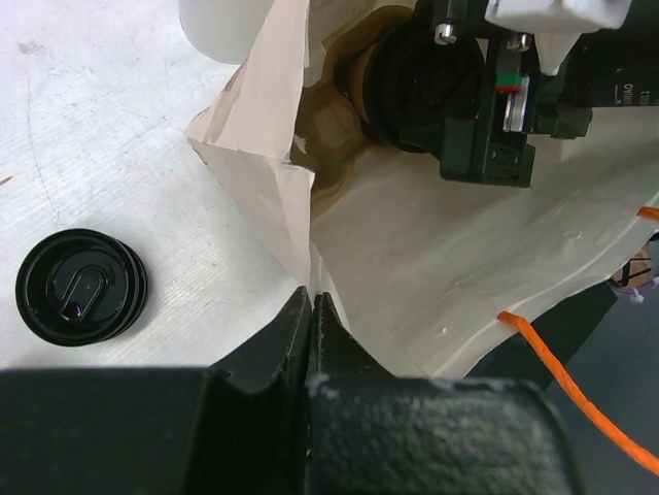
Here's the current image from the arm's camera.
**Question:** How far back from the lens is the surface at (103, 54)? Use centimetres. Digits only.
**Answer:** 38.8

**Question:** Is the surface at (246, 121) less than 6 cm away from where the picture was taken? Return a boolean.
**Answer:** False

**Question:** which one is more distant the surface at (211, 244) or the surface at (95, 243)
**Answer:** surface at (211, 244)

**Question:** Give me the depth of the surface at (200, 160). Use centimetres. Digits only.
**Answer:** 39.2

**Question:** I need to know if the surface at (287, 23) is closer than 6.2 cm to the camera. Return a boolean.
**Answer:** False

